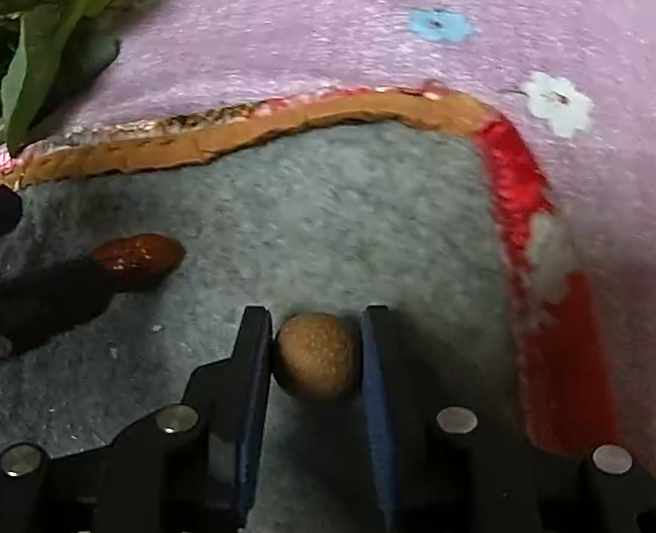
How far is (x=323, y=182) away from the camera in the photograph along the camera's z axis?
0.147 metres

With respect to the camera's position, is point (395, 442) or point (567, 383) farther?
point (567, 383)

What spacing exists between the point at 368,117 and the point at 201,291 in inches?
2.80

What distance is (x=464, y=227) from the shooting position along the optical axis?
12.8 centimetres

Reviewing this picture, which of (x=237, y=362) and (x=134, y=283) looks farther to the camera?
(x=134, y=283)

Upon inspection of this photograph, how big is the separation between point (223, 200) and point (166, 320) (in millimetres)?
42

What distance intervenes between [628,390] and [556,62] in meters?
0.108

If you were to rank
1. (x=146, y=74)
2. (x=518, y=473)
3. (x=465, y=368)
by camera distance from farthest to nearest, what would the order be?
(x=146, y=74) > (x=465, y=368) > (x=518, y=473)

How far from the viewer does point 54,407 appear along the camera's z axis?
0.152m

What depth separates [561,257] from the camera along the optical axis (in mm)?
117

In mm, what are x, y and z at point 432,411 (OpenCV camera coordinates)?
(18, 25, 84)

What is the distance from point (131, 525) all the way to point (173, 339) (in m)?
0.094

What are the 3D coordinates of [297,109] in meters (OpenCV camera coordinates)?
(-0.009, -0.048, 0.152)

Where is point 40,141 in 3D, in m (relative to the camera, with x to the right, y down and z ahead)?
(-0.126, -0.051, 0.196)

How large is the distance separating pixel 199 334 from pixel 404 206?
0.226ft

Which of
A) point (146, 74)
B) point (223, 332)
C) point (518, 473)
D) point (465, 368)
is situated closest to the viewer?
point (518, 473)

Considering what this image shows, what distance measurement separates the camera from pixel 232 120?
163 mm

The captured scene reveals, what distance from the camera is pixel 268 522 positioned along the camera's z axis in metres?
0.121

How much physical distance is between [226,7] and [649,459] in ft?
0.775

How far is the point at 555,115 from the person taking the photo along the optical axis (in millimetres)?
145

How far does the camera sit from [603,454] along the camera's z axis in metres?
0.069

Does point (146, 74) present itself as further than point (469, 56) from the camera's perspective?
Yes

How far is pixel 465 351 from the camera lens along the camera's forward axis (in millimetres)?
121
